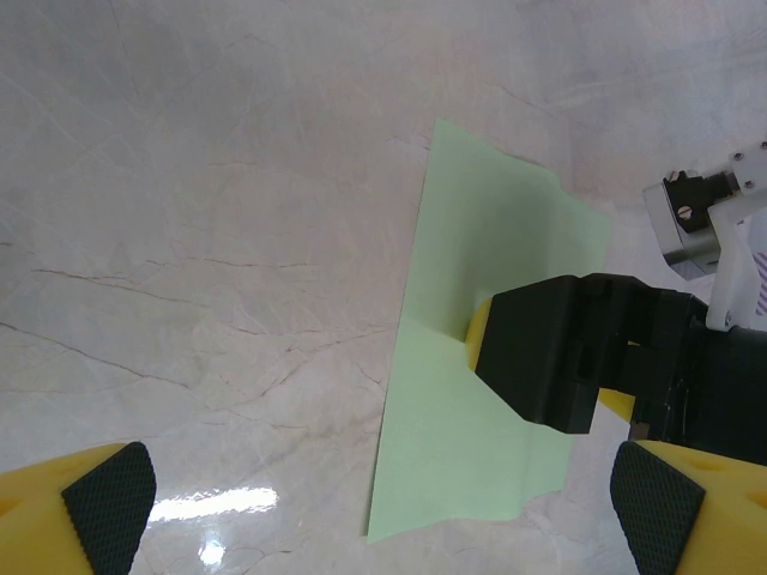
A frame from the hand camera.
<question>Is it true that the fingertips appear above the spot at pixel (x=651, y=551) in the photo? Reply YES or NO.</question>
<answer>YES.</answer>
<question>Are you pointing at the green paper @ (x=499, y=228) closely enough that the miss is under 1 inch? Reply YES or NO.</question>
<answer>NO.</answer>
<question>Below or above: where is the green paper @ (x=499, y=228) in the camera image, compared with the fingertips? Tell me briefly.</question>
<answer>In the camera image, the green paper @ (x=499, y=228) is above the fingertips.</answer>
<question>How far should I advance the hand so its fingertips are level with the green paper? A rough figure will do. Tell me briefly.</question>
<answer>7 inches in the pointing direction.</answer>
